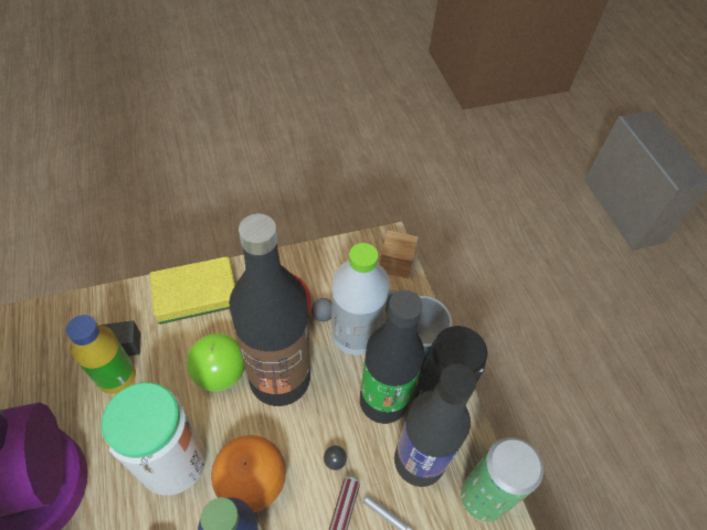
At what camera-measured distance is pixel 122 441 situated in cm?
52.3

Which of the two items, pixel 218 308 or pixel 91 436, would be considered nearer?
pixel 91 436

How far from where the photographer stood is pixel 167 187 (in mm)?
1813

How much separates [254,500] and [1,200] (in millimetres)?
1574

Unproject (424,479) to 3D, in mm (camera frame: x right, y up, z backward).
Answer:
(77, -232, -629)

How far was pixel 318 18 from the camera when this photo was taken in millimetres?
2350

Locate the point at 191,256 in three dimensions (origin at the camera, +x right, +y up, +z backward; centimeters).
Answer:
(-46.4, 2.4, -167.0)

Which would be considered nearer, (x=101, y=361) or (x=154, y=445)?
(x=154, y=445)

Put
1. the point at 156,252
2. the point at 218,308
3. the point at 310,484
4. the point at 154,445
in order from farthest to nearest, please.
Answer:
the point at 156,252 → the point at 218,308 → the point at 310,484 → the point at 154,445

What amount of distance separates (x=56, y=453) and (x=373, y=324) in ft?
1.188

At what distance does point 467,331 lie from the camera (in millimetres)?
609

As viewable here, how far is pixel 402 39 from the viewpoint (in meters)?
2.295

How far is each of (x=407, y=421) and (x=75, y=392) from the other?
16.07 inches

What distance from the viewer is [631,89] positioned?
2.180 metres

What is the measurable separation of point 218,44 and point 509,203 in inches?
49.71

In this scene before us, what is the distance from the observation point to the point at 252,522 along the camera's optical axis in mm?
518

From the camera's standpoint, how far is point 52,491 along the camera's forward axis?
1.865ft
